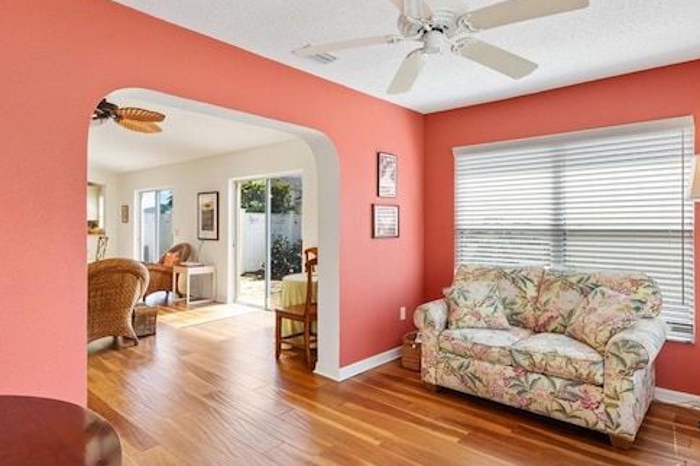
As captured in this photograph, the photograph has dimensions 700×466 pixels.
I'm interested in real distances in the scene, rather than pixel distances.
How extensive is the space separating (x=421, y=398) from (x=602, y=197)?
6.95ft

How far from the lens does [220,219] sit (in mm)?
7003

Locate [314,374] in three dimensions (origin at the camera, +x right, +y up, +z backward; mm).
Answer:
(-299, -1200, -3776)

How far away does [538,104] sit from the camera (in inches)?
148

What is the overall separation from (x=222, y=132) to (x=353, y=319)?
10.8 feet

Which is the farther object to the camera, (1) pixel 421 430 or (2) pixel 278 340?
(2) pixel 278 340

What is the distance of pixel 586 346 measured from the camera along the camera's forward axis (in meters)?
2.80

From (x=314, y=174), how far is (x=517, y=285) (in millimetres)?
3077

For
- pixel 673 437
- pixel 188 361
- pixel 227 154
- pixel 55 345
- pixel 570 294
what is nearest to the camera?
pixel 55 345

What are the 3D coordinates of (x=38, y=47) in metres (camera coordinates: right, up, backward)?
(-1.44, 0.86, -2.08)

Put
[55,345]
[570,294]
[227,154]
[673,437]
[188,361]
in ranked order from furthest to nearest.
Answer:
[227,154], [188,361], [570,294], [673,437], [55,345]

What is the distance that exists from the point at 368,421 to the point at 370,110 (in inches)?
100.0

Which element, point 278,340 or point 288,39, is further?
point 278,340

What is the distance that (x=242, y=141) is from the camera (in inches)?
242

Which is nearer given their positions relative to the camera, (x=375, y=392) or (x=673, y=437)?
(x=673, y=437)

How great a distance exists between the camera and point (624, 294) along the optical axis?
117 inches

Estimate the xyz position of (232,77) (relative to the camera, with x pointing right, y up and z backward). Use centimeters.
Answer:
(-75, 99, -284)

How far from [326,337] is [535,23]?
2.72 meters

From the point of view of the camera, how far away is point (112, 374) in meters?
3.78

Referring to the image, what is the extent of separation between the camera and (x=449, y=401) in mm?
3164

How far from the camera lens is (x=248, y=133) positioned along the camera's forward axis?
5.74 metres

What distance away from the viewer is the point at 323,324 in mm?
3768

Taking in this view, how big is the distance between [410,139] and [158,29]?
8.33 feet
